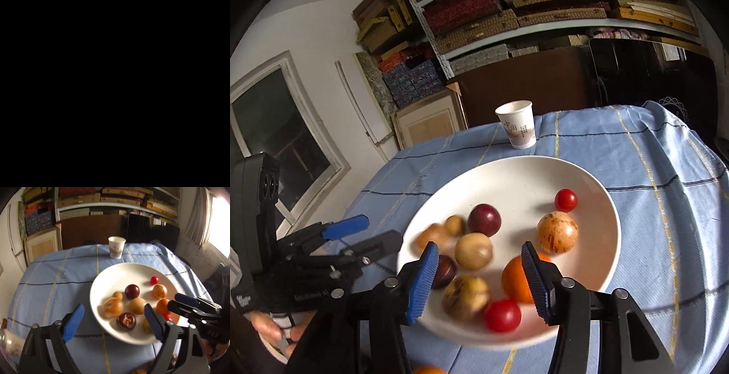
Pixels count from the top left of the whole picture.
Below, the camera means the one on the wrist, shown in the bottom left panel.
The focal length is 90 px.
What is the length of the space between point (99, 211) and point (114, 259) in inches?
39.69

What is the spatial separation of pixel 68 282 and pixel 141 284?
239 mm

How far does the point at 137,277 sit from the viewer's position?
0.967 ft

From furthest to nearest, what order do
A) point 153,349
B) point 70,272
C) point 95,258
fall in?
point 95,258 → point 70,272 → point 153,349

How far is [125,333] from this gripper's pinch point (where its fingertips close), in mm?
81

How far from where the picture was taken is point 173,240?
3.740ft

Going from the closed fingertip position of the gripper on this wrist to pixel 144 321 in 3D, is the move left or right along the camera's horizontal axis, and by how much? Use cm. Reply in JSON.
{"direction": "right", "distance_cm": 6.4}

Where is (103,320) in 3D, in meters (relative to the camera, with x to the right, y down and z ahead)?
(-0.021, 0.077, 0.167)

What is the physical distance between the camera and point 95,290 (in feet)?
0.709

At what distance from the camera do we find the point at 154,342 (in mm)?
128

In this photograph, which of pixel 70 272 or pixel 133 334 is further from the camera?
pixel 70 272

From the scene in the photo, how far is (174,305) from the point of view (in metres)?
0.112

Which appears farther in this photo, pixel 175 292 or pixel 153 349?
pixel 175 292

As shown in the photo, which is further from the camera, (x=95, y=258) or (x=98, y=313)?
(x=95, y=258)

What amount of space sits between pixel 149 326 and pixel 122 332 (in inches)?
2.14

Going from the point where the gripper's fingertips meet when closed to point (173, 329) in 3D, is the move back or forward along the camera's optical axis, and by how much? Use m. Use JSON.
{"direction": "back", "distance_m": 0.072}

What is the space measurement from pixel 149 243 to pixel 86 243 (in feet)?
2.897

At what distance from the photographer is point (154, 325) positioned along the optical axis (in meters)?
0.079

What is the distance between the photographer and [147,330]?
0.150m

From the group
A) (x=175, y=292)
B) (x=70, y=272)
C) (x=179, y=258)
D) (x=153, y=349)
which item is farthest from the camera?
(x=179, y=258)

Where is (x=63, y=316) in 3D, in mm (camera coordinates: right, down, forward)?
(-127, 89, 186)

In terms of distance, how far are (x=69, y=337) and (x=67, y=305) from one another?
17.3 centimetres

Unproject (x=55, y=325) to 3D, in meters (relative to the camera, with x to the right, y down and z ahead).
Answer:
(-0.053, 0.039, 0.061)

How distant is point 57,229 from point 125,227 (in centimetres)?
90.0

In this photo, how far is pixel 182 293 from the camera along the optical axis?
0.265 meters

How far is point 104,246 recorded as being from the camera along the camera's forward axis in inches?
17.92

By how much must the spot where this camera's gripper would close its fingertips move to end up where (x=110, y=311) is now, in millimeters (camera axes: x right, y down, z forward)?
(-6, 26, 46)
